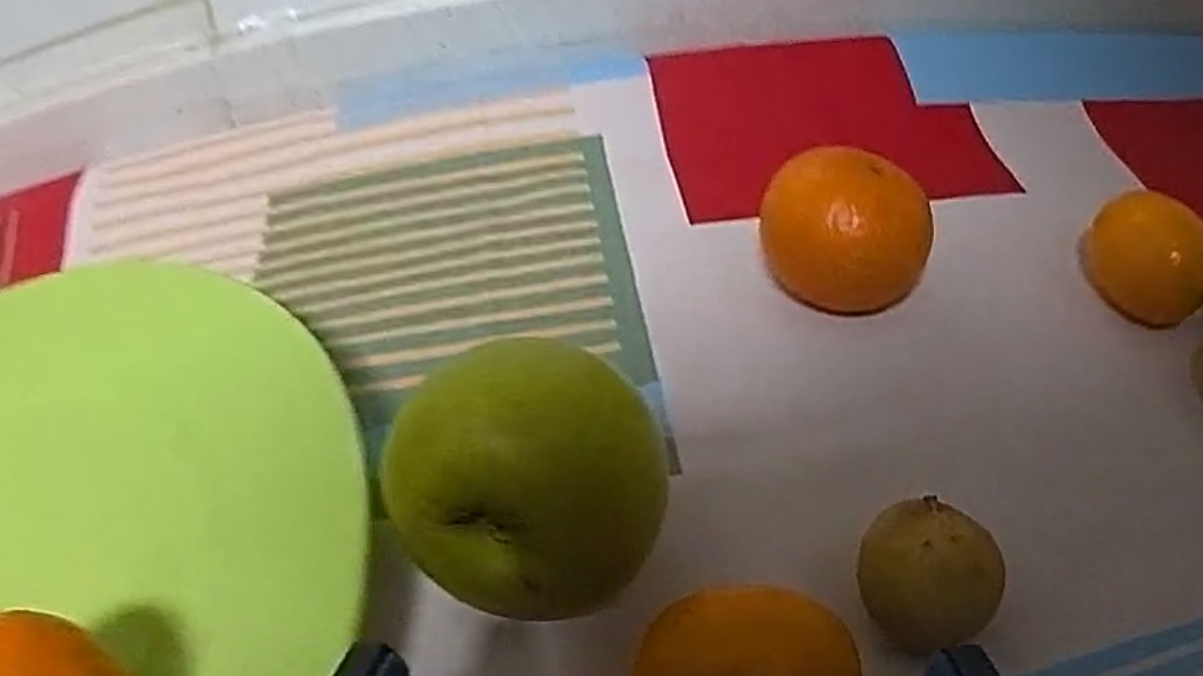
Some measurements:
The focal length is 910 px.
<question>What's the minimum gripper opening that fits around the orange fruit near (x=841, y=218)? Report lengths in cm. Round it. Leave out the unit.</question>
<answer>4</answer>
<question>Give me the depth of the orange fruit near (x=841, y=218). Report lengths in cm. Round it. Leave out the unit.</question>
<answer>20</answer>
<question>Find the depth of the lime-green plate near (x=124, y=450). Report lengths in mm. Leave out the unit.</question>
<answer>187</answer>
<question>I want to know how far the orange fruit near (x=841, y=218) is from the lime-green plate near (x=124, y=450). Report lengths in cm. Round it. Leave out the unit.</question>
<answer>18</answer>
